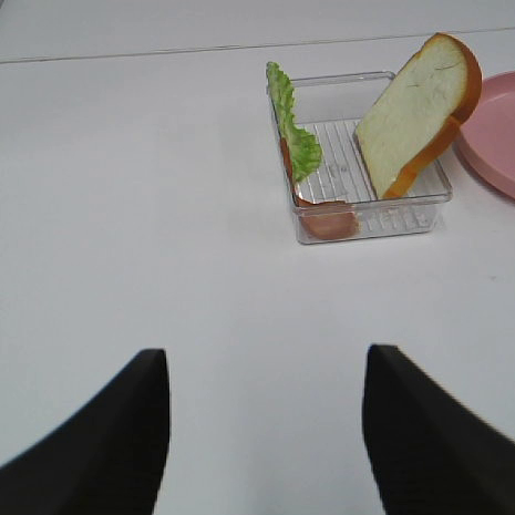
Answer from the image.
In the photo, the bread slice at pixel (414,121) is found to the right of the gripper.
The bread slice at pixel (414,121) has a depth from the camera of 19 in.
